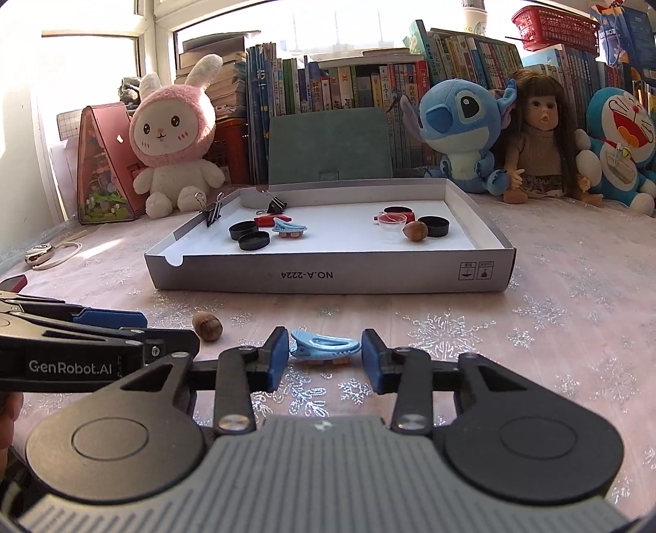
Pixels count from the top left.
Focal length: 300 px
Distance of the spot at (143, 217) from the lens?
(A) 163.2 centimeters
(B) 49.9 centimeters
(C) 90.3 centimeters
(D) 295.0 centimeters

B

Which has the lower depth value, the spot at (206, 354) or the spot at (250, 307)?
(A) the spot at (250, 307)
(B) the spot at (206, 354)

B

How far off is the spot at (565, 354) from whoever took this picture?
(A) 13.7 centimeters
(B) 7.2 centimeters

A

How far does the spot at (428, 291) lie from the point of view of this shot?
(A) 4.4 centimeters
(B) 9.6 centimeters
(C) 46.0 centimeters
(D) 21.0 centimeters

D

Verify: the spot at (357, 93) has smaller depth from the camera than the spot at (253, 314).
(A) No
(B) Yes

A

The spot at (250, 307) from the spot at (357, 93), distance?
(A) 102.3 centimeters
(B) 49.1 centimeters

B

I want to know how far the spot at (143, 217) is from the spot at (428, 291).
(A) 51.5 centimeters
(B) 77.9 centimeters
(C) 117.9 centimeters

A

